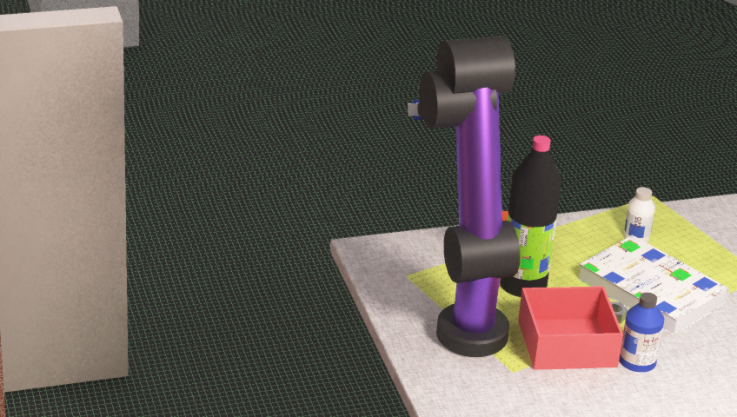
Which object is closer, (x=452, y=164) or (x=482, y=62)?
(x=482, y=62)

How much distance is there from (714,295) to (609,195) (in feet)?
5.845

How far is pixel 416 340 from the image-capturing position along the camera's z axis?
3201 mm

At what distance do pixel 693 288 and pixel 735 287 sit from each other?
11.8cm

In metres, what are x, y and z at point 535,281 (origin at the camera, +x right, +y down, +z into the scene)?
(0.306, 0.133, 3.316)

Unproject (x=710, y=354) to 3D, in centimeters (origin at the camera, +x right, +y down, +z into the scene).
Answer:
(60.7, 25.8, 322.0)

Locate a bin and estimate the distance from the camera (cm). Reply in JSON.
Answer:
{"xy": [569, 327], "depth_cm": 325.6}

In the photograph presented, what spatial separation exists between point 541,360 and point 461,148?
15.71 inches

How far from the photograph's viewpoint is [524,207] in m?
3.233

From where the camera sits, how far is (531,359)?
124.75 inches

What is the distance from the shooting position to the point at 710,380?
10.346ft

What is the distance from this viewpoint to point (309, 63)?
5639 mm

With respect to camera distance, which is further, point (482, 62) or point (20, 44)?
point (20, 44)

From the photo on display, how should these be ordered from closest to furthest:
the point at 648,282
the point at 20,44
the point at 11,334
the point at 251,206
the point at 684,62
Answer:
the point at 648,282 → the point at 20,44 → the point at 11,334 → the point at 251,206 → the point at 684,62

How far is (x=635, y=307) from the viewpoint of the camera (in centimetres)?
312.8

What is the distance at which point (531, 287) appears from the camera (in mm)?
3321

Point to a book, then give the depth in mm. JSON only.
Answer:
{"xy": [658, 276], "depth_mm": 3354}

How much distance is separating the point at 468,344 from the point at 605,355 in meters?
0.238

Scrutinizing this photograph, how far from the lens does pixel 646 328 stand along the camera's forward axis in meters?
3.112
